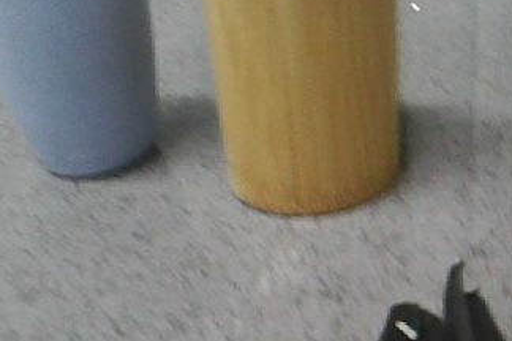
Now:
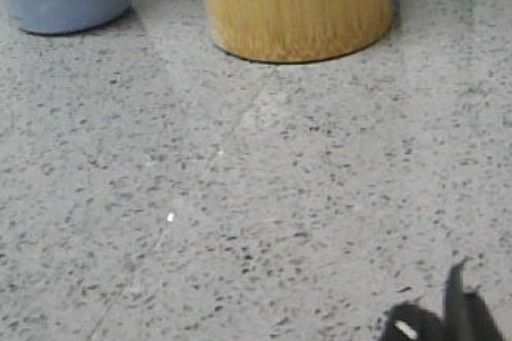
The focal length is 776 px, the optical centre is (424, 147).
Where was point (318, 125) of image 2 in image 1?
[329, 290]
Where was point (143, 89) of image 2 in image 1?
[164, 244]
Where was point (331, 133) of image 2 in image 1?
[341, 300]
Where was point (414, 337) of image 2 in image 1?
on the gripper
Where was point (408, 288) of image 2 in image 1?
out of view
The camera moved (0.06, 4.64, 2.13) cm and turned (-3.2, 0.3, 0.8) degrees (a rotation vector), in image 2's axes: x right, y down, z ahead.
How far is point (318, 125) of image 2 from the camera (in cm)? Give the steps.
In image 1: (329, 290)
Lens distortion: small
Without the rotation = (329, 290) rotated by (3.2, -0.3, -0.8) degrees = (327, 247)
Disparity in y = 247 - 125 = 122 px
Pixels from centre = 247 - 147 = 100 px
Depth = (focal length * move down - pixels from centre * move ahead) / disparity = (776 * 4.64 - 100 * 2.13) / 122 = (3600.64 - 213) / 122 = 3387.64 / 122 = 27.8 cm
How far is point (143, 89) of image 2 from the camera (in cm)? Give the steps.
In image 1: (164, 244)
Lens distortion: small
Without the rotation = (164, 244) rotated by (3.2, -0.3, -0.8) degrees = (162, 204)
Disparity in y = 204 - 89 = 115 px
Pixels from centre = 204 - 147 = 57 px
Depth = (focal length * move down - pixels from centre * move ahead) / disparity = (776 * 4.64 - 57 * 2.13) / 115 = (3600.64 - 121.41) / 115 = 3479.23 / 115 = 30.3 cm
